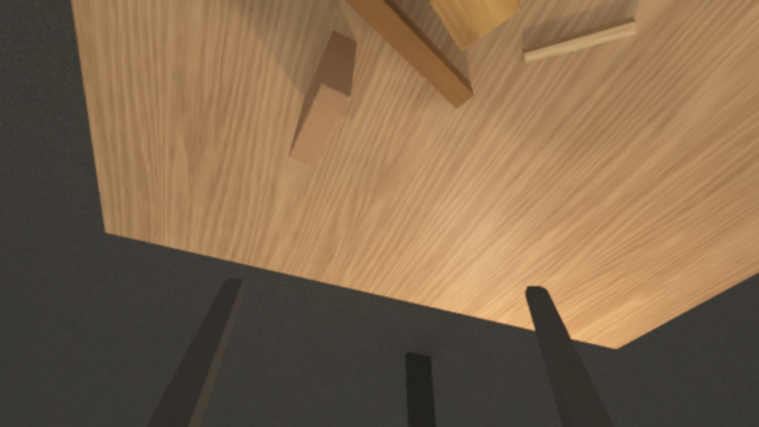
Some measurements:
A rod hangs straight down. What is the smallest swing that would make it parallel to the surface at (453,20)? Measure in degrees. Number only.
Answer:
90
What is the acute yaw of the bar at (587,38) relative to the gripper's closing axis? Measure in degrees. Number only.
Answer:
18
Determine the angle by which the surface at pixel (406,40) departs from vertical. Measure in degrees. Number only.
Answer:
90
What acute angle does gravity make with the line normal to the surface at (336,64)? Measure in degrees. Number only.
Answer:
90
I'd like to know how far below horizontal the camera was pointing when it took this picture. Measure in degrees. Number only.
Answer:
44
